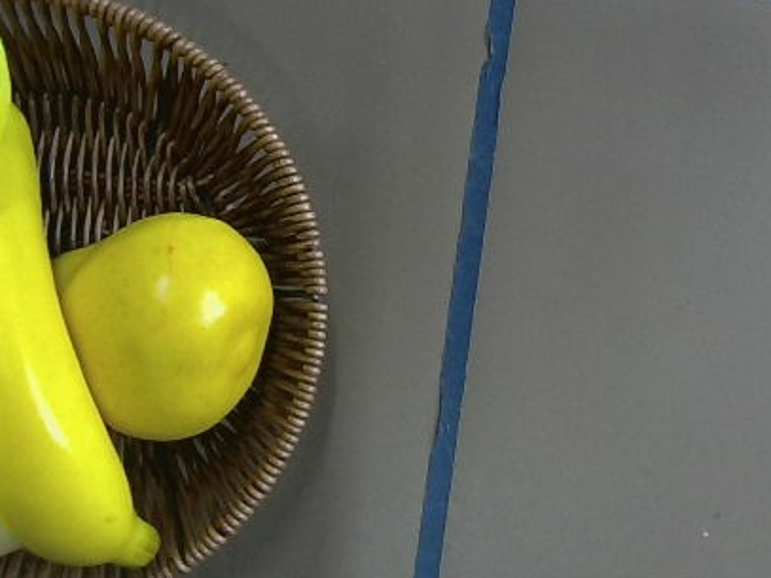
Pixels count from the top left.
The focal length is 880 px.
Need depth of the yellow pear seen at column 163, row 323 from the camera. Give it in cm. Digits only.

27.7

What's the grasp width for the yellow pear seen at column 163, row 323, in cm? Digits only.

6.4

